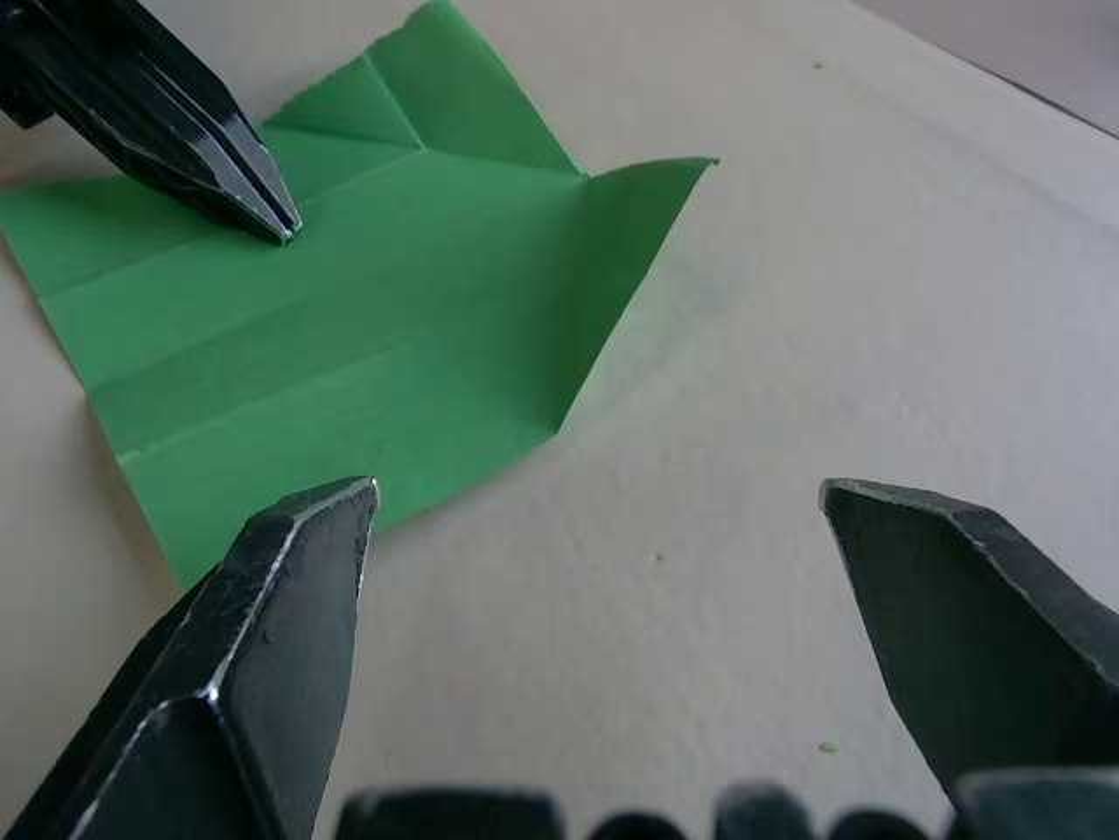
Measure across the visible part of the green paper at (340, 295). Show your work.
Actual size ≈ 14.3 cm
Edges: (95, 406), (624, 168)
Size in pixels = √((624 - 95)² + (406 - 168)²) = 580 px
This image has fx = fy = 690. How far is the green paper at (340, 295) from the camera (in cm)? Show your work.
Distance from the camera = focal length · actual size / size in pixels = 690 · 14.3 / 580 = 17.0 cm
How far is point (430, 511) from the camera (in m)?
0.14
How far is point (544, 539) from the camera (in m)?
0.13
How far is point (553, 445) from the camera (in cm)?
14.6
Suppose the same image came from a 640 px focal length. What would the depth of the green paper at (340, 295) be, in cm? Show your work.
Distance from the camera = focal length · actual size / size in pixels = 640 · 14.3 / 580 = 15.8 cm
